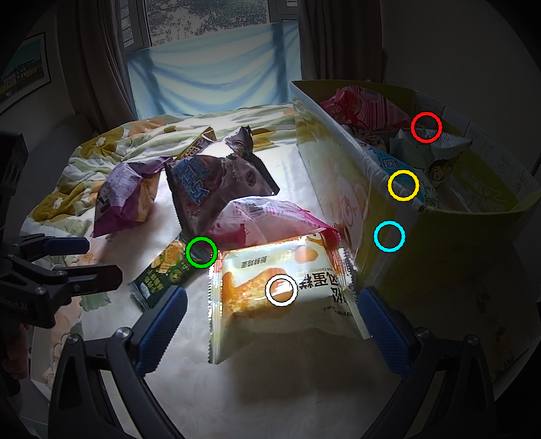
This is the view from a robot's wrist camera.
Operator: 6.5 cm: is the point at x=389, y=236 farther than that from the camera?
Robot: yes
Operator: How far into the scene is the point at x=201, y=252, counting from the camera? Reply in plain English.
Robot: Around 20.2 cm.
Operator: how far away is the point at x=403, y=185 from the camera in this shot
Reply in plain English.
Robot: Roughly 13.7 cm from the viewpoint.
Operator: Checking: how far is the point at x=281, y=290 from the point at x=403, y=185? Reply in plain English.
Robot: About 12.3 cm.
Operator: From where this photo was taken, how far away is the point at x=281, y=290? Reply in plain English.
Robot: I'd say 12.1 cm.
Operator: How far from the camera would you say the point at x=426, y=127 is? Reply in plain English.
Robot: The depth is 25.6 cm.
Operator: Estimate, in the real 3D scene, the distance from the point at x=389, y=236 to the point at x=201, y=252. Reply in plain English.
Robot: Around 17.3 cm.
